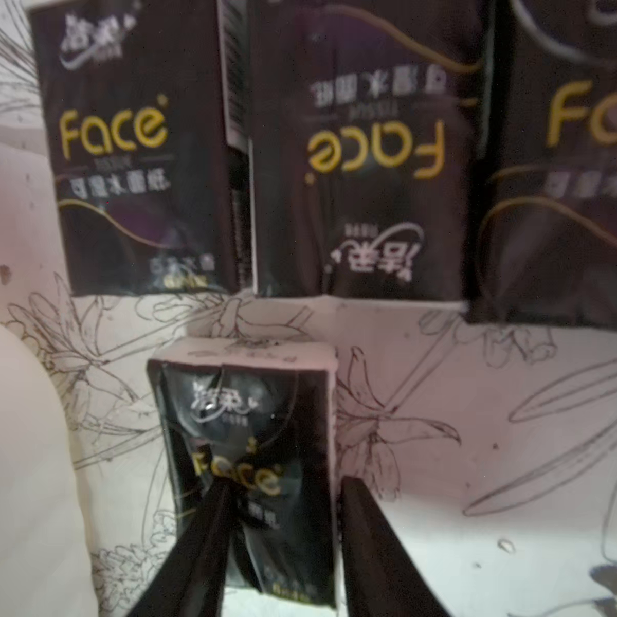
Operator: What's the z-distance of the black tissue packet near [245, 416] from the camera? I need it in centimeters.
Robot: 8.2
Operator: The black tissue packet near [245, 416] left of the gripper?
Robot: Yes.
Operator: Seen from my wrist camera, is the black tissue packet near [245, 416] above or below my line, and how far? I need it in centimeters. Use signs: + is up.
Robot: +2.9
